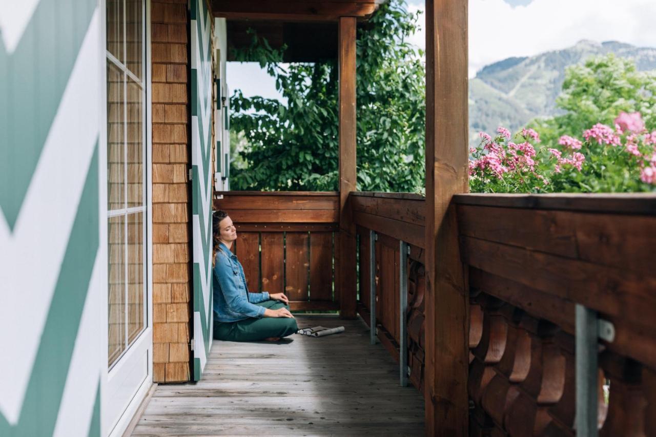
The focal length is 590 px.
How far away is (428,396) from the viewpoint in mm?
2330

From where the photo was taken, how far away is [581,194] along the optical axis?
4.27 ft

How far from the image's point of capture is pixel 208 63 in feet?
12.3

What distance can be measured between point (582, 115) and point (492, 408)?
26395mm

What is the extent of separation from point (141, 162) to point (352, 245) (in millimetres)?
2311

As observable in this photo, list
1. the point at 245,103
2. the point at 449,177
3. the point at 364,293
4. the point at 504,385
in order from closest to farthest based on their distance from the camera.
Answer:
the point at 504,385, the point at 449,177, the point at 364,293, the point at 245,103

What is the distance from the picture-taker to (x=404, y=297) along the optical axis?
309cm

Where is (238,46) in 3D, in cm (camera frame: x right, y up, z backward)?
(-100, 191, -650)

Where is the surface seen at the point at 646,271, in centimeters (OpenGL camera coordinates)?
(58, -10, -106)

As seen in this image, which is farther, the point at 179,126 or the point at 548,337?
the point at 179,126

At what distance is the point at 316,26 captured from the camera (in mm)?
5777

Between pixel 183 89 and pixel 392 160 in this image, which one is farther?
pixel 392 160

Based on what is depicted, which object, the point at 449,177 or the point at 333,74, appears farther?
the point at 333,74

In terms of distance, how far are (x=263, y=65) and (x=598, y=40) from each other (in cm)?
5382

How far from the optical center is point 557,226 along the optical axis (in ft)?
4.55

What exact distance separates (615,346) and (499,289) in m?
0.64

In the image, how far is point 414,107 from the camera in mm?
6414

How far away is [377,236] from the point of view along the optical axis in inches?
157

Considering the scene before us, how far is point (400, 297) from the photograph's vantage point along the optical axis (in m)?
3.20

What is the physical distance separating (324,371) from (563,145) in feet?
5.83

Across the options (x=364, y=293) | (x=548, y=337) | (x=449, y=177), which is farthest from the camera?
(x=364, y=293)

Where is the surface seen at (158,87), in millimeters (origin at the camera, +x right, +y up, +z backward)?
(-887, 685, -3059)

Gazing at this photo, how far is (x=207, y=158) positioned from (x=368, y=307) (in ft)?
5.75
